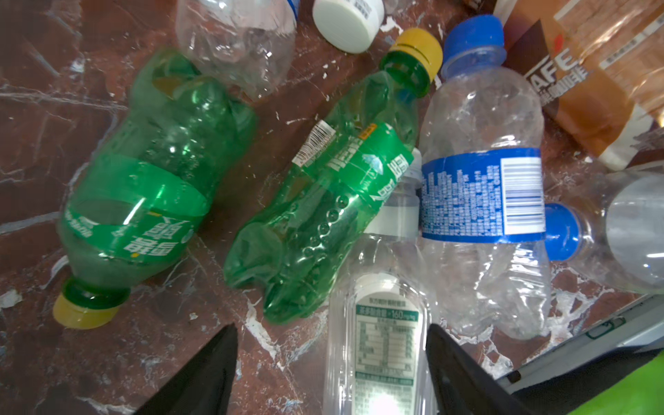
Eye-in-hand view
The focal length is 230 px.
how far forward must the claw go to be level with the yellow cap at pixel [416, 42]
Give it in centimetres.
8.5

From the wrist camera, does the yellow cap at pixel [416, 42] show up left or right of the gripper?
right

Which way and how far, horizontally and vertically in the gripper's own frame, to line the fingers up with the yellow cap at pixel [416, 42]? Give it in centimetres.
right 4.7 / up 10.5

